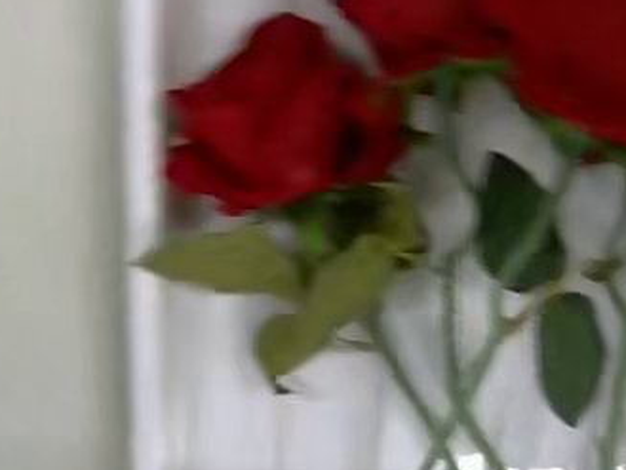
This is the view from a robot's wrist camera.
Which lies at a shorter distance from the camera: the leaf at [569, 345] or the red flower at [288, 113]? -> the red flower
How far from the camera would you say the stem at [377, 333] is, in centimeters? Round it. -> 37 centimeters
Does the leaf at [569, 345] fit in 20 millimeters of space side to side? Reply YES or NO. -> NO
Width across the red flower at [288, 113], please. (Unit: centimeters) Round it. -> 8 centimeters
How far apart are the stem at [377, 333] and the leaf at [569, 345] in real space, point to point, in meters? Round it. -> 0.09 meters
